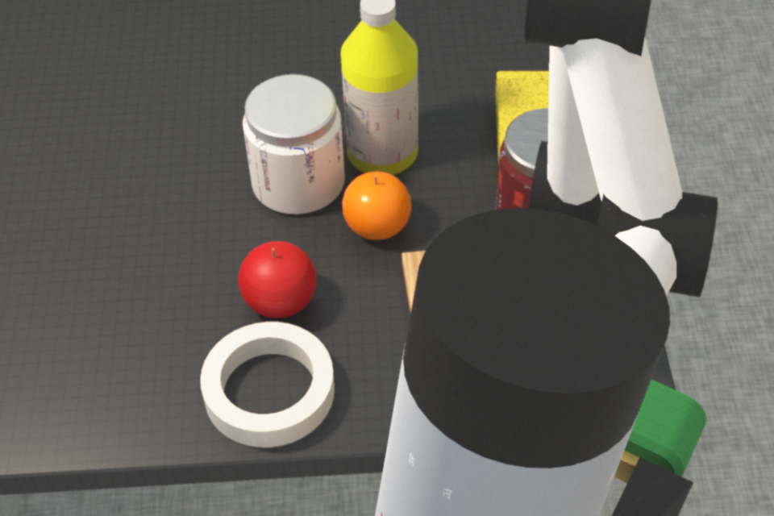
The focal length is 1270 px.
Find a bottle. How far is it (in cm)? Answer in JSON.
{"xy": [380, 91], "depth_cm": 112.2}
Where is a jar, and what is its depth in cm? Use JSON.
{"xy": [294, 143], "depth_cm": 110.4}
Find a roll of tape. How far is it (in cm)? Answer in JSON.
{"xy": [278, 422], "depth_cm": 100.3}
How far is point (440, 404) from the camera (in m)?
0.433
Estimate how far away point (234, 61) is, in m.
1.313
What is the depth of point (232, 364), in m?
1.058
